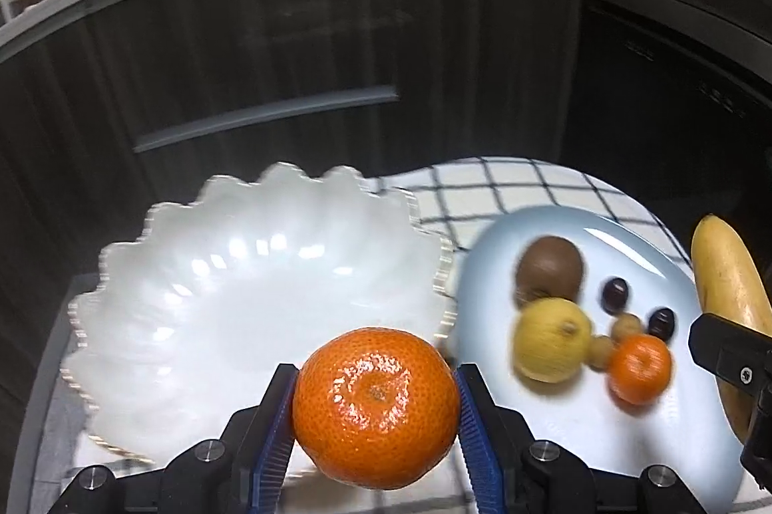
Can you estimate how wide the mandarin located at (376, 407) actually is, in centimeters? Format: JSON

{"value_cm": 4.2}

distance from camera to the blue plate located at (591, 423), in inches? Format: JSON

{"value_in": 9.4}

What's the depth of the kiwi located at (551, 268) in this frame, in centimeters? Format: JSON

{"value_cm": 28.0}

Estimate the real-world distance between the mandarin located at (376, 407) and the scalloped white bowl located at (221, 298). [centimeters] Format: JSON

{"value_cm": 28.6}

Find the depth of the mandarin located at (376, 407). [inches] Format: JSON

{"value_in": 3.7}

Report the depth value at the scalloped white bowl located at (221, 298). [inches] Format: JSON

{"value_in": 13.6}

